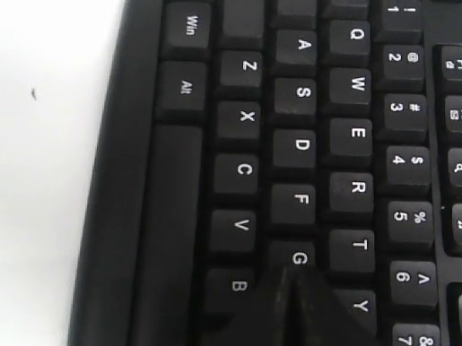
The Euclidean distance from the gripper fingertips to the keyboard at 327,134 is 2.5 inches.
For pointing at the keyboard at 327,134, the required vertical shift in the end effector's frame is up.
